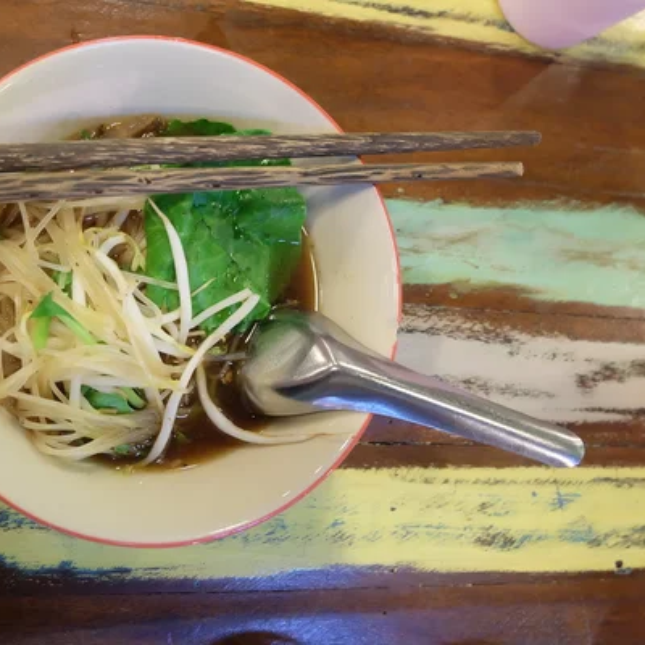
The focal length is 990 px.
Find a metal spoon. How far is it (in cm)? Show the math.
Position in the image: (379, 389)
Edge pixels: (247, 350), (582, 450)
Size in pixels = √((582 − 247)² + (450 − 350)²) = 350 px
Real size ≈ 10.2 cm
Distance = focal length × real size / size in pixels = 990 × 10.2 / 350 = 28.9 cm
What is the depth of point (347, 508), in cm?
36.3
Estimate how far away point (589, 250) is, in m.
0.399
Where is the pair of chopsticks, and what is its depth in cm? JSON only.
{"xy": [95, 170], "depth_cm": 28.5}
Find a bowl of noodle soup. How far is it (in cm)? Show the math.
Position in the image: (126, 318)
Edge pixels: (68, 531), (208, 47)
Size in pixels = √((208 − 68)² + (531 − 47)²) = 504 px
Real size ≈ 15.8 cm
Distance = focal length × real size / size in pixels = 990 × 15.8 / 504 = 31.0 cm
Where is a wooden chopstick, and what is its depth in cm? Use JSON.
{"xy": [83, 183], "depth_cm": 27.8}
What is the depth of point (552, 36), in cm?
39.8
